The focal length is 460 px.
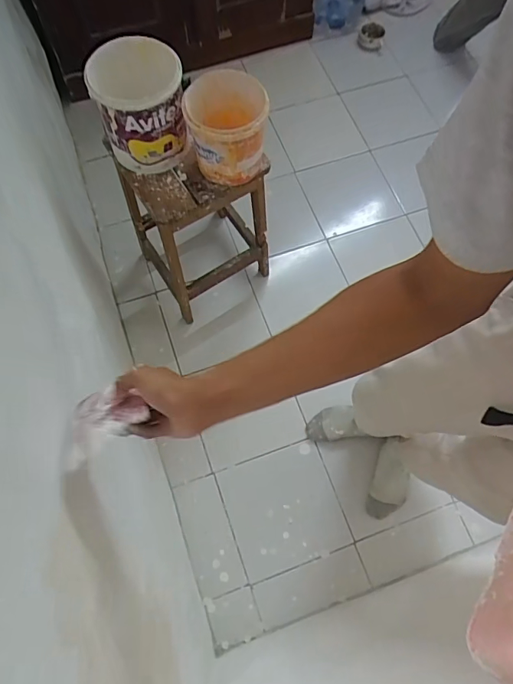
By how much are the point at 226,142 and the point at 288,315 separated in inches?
33.58

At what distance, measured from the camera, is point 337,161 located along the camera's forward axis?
5.263 feet

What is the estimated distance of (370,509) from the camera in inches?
48.97

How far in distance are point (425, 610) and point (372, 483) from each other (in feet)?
1.174

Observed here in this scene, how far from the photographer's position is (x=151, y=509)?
121.0cm

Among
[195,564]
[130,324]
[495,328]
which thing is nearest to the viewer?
[495,328]

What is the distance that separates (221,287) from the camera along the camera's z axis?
1341 mm

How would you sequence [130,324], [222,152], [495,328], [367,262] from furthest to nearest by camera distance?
[367,262] → [130,324] → [222,152] → [495,328]

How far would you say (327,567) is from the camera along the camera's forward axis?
120.4cm

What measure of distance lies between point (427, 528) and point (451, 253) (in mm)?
1102

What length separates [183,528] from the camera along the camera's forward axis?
1.223 metres

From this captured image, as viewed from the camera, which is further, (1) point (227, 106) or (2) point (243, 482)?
(2) point (243, 482)

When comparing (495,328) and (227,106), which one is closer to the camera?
(495,328)

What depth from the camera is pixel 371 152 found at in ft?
5.405

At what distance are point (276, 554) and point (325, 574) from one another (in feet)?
0.440

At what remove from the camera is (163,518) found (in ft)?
3.984

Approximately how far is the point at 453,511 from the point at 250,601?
58.4cm

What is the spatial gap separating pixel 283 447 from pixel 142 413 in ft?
2.771

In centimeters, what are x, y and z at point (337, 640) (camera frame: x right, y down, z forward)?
(16.1, 59.4, 91.6)

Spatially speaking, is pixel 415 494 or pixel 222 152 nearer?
pixel 222 152

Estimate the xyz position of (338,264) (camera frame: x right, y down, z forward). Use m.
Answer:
(0.285, -0.269, 1.593)

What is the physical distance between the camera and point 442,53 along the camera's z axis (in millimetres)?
1783

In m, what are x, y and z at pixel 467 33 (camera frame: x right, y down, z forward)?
(0.772, -1.131, 1.684)
